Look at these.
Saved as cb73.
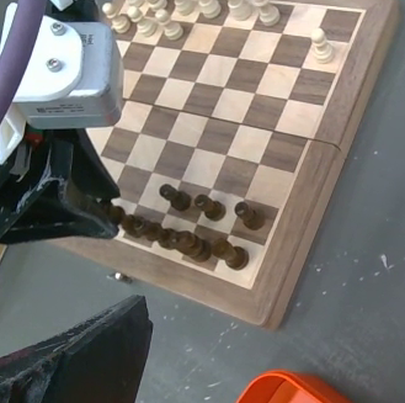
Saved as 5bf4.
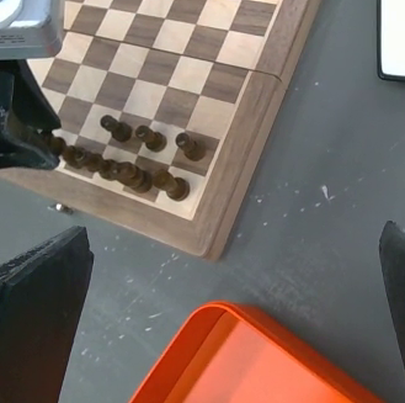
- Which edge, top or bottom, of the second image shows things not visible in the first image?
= bottom
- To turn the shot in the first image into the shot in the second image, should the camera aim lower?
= yes
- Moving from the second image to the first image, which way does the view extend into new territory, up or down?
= up
